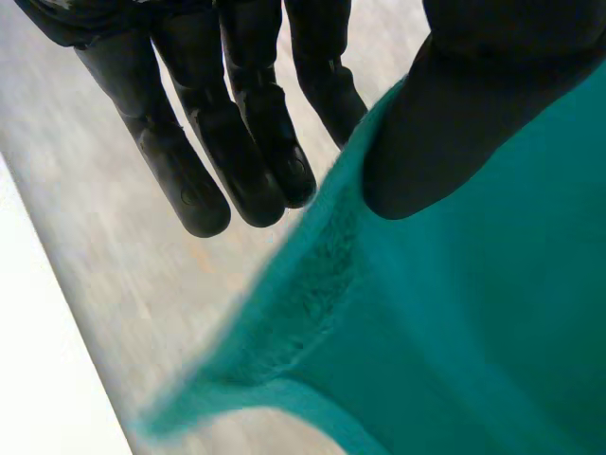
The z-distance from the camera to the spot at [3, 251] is 59.7 centimeters.
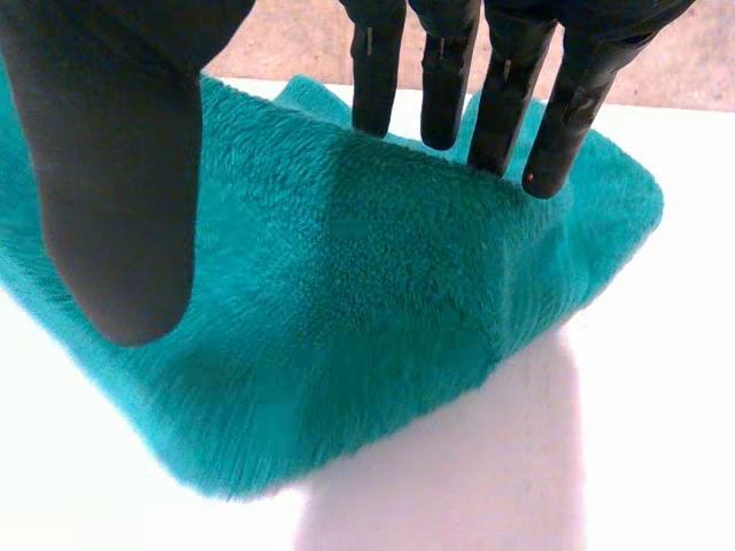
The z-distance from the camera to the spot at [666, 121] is 55.5 centimeters.
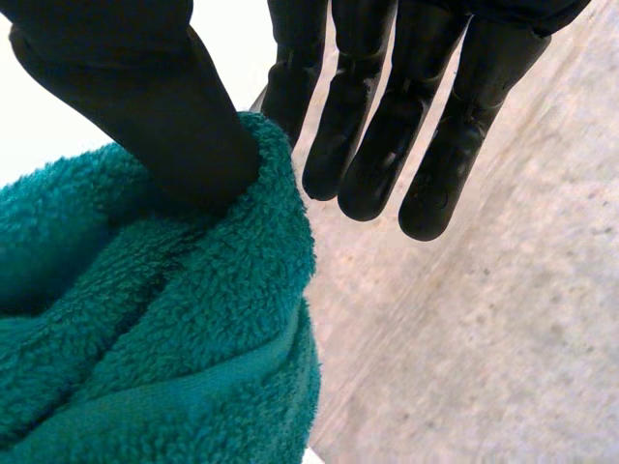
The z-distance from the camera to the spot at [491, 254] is 63.5 centimeters.
